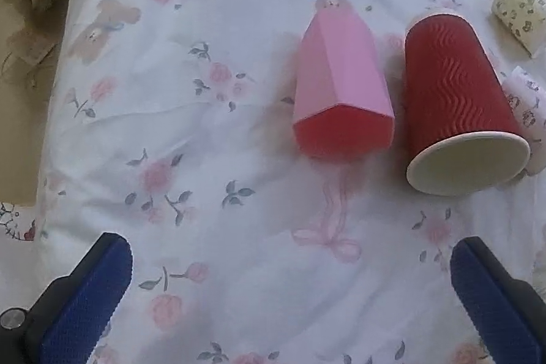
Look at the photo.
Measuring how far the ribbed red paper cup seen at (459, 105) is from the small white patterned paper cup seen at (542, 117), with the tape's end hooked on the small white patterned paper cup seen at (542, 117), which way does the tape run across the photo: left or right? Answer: Left
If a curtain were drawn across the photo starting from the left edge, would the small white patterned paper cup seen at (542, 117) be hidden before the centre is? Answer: No
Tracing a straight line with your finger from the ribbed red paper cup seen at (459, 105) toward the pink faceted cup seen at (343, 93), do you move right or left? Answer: Left
